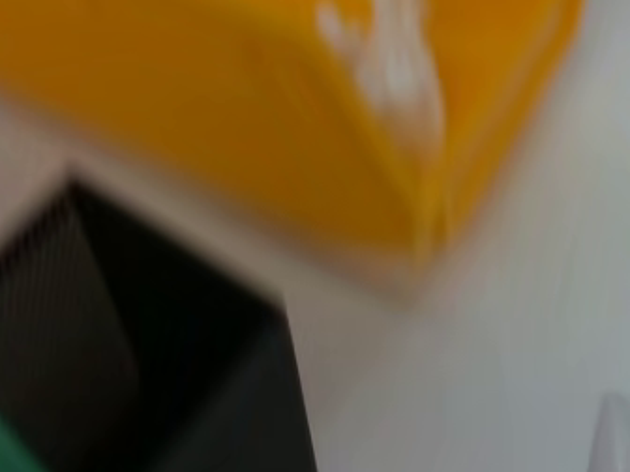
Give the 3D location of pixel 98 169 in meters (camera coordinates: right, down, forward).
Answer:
(-0.075, -0.023, 0.398)

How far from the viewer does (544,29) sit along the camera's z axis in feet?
1.19

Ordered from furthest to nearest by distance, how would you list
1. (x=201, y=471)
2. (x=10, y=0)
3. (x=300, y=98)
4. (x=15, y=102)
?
(x=15, y=102) → (x=10, y=0) → (x=300, y=98) → (x=201, y=471)

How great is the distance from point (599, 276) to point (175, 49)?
151 millimetres

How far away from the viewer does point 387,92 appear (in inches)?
13.00

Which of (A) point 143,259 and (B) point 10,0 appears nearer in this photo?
(A) point 143,259

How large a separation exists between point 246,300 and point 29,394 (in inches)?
2.95

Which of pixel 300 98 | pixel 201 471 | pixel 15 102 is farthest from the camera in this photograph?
pixel 15 102

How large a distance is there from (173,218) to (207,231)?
0.01 meters

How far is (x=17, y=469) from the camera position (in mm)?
246

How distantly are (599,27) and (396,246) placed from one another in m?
0.13

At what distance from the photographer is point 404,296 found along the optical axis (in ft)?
1.20

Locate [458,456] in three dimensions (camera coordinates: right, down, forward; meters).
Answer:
(0.042, 0.064, 0.338)

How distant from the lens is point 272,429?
28.0 cm

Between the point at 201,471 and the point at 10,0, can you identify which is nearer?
the point at 201,471

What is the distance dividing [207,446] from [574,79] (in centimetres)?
21.6

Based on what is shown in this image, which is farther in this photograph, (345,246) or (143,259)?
(345,246)

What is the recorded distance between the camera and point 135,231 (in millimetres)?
270

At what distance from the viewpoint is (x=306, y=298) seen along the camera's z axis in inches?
14.47

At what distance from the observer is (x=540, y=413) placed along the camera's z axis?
0.34 m

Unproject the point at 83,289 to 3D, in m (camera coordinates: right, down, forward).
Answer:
(-0.059, 0.014, 0.297)

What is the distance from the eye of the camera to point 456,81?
1.284 ft

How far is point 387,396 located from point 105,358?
0.282ft
